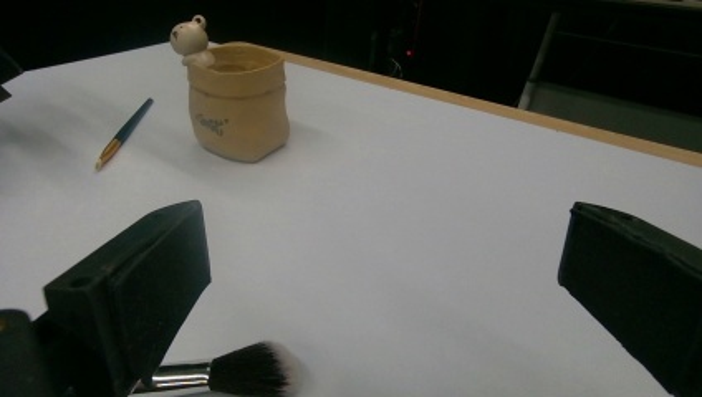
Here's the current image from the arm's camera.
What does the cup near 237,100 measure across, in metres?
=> Probably around 0.077 m.
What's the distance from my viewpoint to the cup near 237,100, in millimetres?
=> I'd estimate 269 mm.
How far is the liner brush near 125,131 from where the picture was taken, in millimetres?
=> Close to 334 mm.
